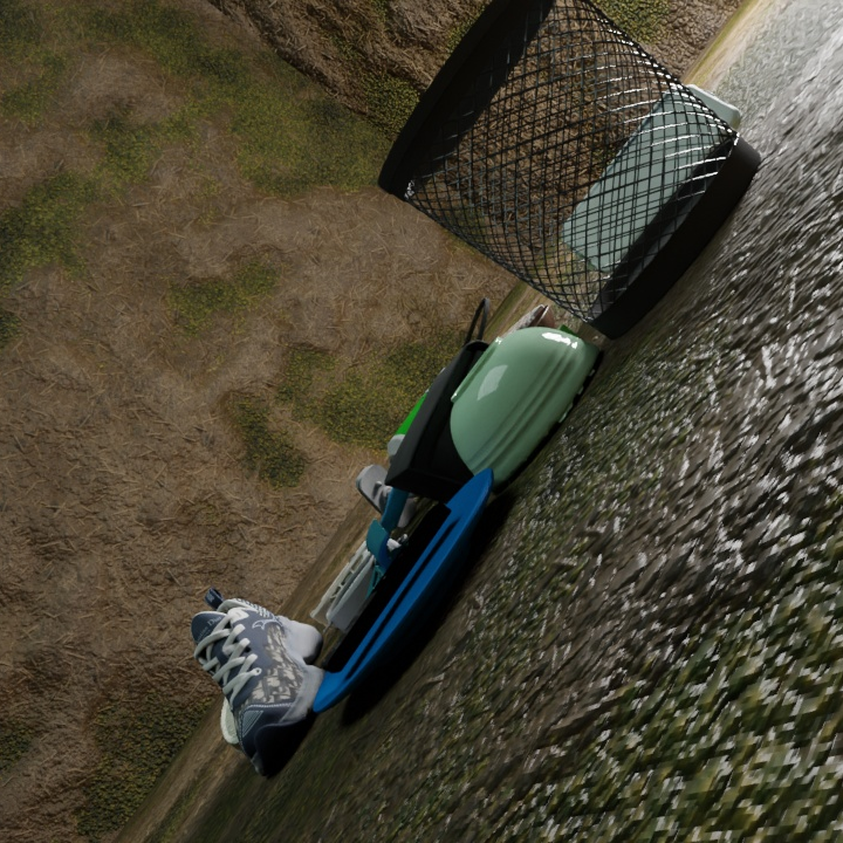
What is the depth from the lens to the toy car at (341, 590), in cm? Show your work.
Edge pixels: (373, 557), (324, 625)
True size across the view ≈ 10.0 cm
Apparent size = √((373 − 324)² + (625 − 557)²) = 84 px
Focal length ≈ 1070 px
Depth = focal length × true size / apparent size = 1070 × 10.0 / 84 = 127.4 cm
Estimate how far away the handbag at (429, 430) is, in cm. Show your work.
Edge pixels: (487, 301), (388, 485)
True size across the view ≈ 20.5 cm
Apparent size = √((487 − 388)² + (485 − 301)²) = 209 px
Depth = focal length × true size / apparent size = 1070 × 20.5 / 209 = 105.0 cm
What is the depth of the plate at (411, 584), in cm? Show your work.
Edge pixels: (491, 471), (318, 712)
True size across the view ≈ 22.6 cm
Apparent size = √((491 − 318)² + (712 − 471)²) = 297 px
Depth = focal length × true size / apparent size = 1070 × 22.6 / 297 = 81.4 cm
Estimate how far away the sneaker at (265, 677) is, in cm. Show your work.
Edge pixels: (261, 606), (261, 774)
True size across the view ≈ 16.3 cm
Apparent size = 774 − 606 = 168 px
Depth = focal length × true size / apparent size = 1070 × 16.3 / 168 = 103.8 cm
